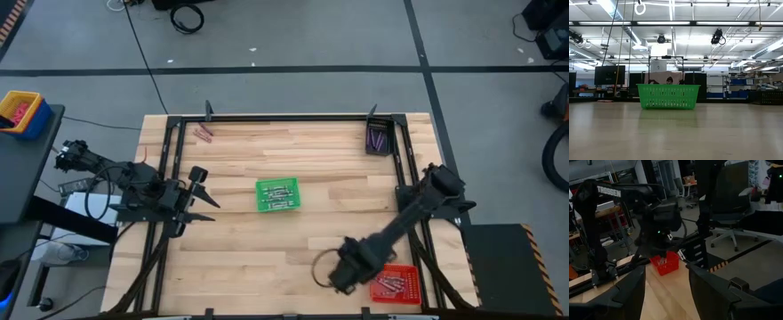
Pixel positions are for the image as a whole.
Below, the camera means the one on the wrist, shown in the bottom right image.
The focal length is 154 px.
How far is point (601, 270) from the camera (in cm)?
71.8
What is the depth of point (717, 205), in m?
2.291
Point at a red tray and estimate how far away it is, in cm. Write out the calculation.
Pixel: (665, 264)
Endpoints: (655, 267), (678, 257)
Span in pixels = √((678 - 655)² + (267 - 257)²) = 25 px
Real span ≈ 11.0 cm
Distance = focal length · real span / span in pixels = 154 · 11.0 / 25 = 67.8 cm
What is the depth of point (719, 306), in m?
0.068
